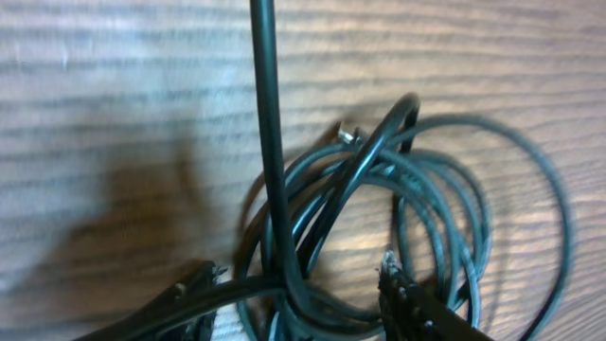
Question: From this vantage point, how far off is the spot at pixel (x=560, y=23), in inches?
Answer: 7.7 in from the camera.

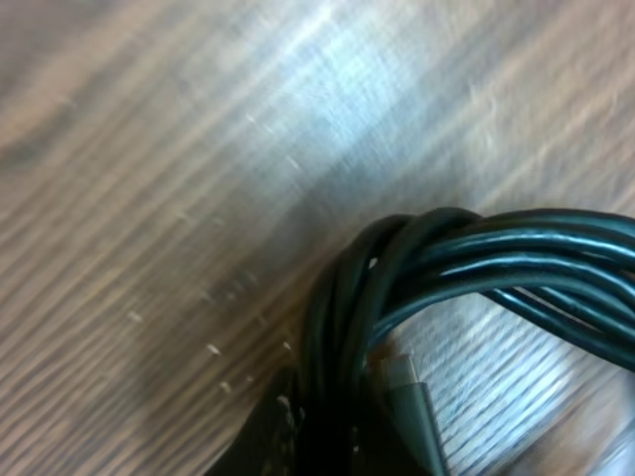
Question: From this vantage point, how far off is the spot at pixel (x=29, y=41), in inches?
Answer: 4.5 in from the camera.

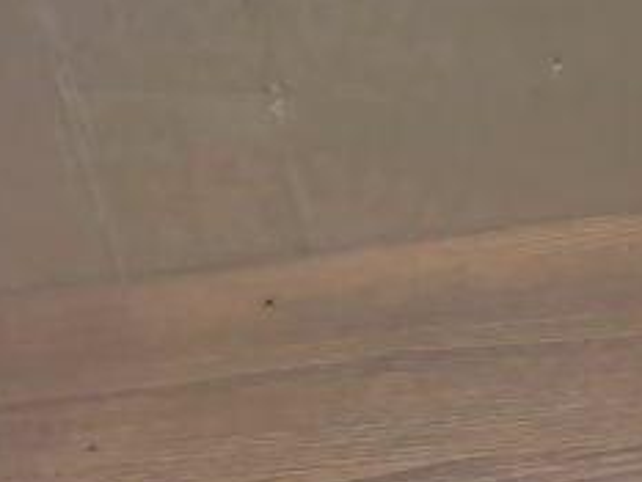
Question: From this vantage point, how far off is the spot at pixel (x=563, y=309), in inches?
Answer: 19.9 in from the camera.

